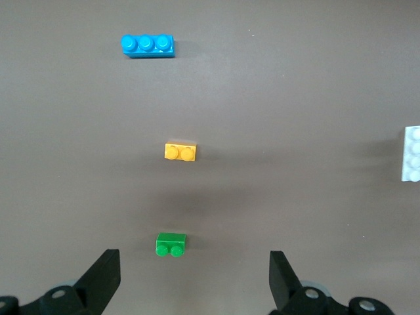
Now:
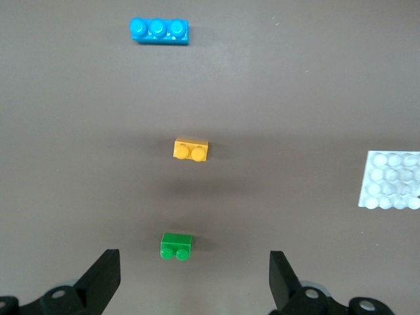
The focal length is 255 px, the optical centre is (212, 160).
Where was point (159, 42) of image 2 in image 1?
[148, 55]
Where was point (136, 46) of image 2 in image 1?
[128, 60]
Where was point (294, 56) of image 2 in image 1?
[271, 62]
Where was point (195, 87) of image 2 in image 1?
[183, 94]
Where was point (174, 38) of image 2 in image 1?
[161, 51]
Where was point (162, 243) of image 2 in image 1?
[157, 241]
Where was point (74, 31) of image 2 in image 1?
[73, 49]
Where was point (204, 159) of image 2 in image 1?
[193, 159]
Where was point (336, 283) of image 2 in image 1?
[327, 276]
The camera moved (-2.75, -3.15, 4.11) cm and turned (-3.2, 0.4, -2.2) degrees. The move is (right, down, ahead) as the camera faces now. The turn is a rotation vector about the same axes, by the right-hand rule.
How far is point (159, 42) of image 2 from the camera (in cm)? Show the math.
Same point in image 1: (148, 55)
Lens distortion: small
Without the rotation = (148, 55) rotated by (3.2, -0.4, 2.2) degrees = (149, 35)
Parallax in x = 149 - 159 = -10 px
Pixels from centre = 149 - 212 = -63 px
Depth = (focal length * move right - pixels from centre * move ahead) / parallax = (255 * (-2.75) - (-63) * 4.11) / (-10) = (-701.25 - (-258.93)) / (-10) = -442.32 / (-10) = 44.2 cm
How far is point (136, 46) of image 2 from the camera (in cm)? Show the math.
Same point in image 1: (128, 60)
Lens distortion: small
Without the rotation = (128, 60) rotated by (3.2, -0.4, 2.2) degrees = (128, 40)
Parallax in x = 128 - 136 = -8 px, too small to triangulate
Depth by eye ≈ 46.0 cm
